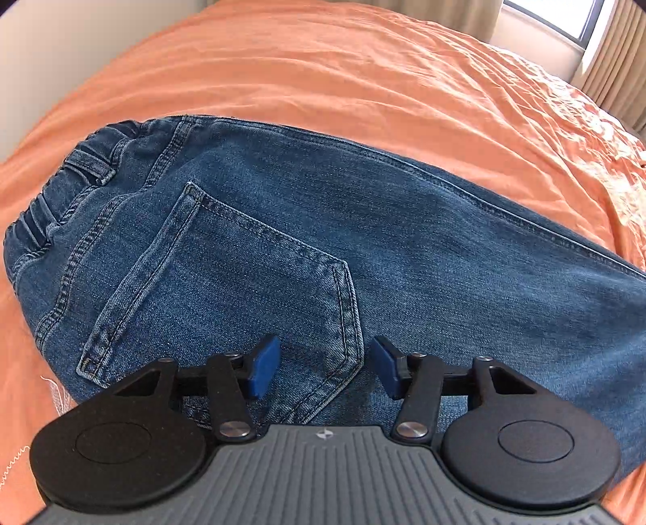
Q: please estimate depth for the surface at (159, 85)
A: The depth is 0.258 meters.
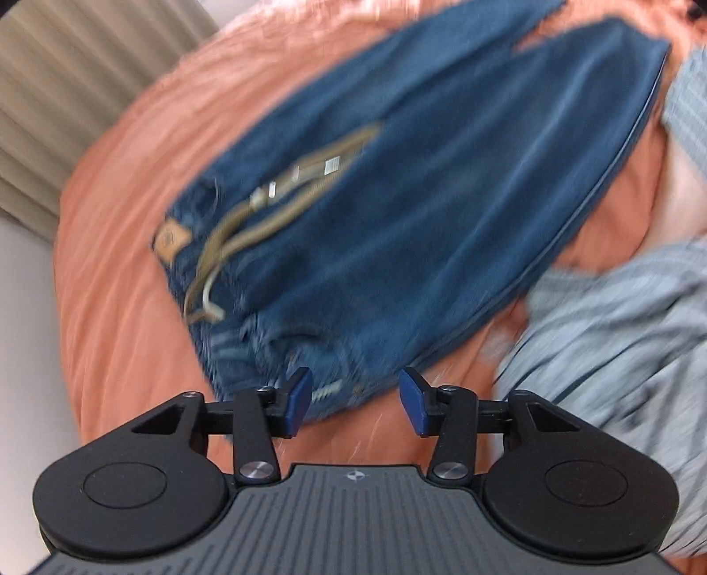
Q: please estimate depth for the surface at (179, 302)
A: The depth is 0.286 meters.
